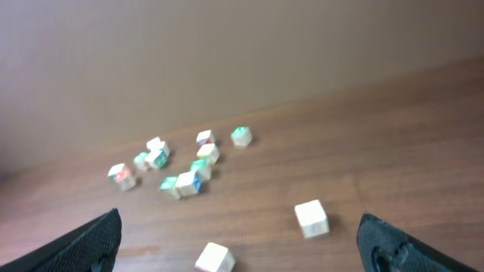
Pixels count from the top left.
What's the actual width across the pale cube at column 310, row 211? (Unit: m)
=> Something like 0.03 meters.
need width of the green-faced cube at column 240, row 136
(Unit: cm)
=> About 4 centimeters, judging by the image.
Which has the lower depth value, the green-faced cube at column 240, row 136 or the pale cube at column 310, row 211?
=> The pale cube, I think.
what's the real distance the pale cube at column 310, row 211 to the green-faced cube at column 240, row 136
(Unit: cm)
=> 25 centimeters
